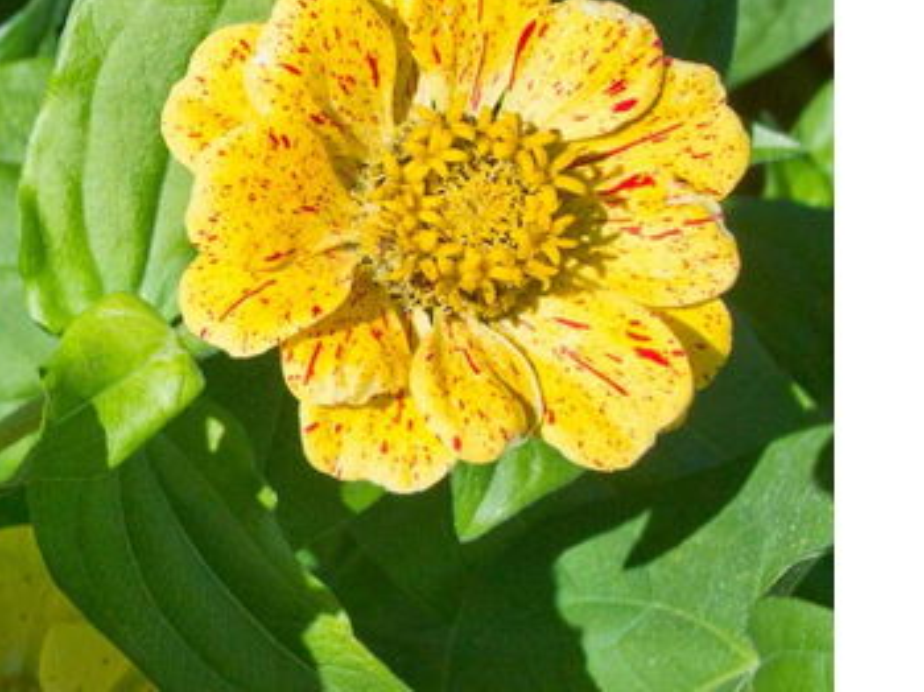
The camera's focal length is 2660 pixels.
Q: At what distance from the camera does the yellow petal with red stripe at pixel x=603, y=376 appear?
A: 71 centimetres
B: 47 centimetres
C: 21 centimetres
D: 31 centimetres
A: D
Q: The flower petal at pixel x=497, y=6 to the sunlit leaf at pixel x=135, y=67, how far?
A: 4 centimetres
B: 5 centimetres
A: B
Q: From this vantage point, how far off is the sunlit leaf at pixel x=135, y=67?
A: 73 centimetres
B: 320 centimetres
C: 152 centimetres
D: 35 centimetres
A: D
Q: How far into the scene is the spot at pixel x=128, y=503, counting from the camera?
A: 73 centimetres
B: 160 centimetres
C: 351 centimetres
D: 33 centimetres
A: D
Q: Tell me which of the yellow flower at pixel x=458, y=207 and the spot at pixel x=777, y=339 sits nearer to the lens.
A: the yellow flower at pixel x=458, y=207
B: the spot at pixel x=777, y=339
A: A
Q: How far from the camera would you say the flower petal at pixel x=497, y=6 is?
A: 16 centimetres
B: 8 centimetres
C: 32 centimetres
A: C
Q: How far does the yellow flower at pixel x=458, y=207 sit from the yellow petal with red stripe at pixel x=603, y=376?
A: 5 centimetres
B: 3 centimetres
C: 9 centimetres
A: B
Q: distance from camera to the spot at pixel x=582, y=91?
A: 46 centimetres
B: 22 centimetres
C: 32 centimetres
A: C
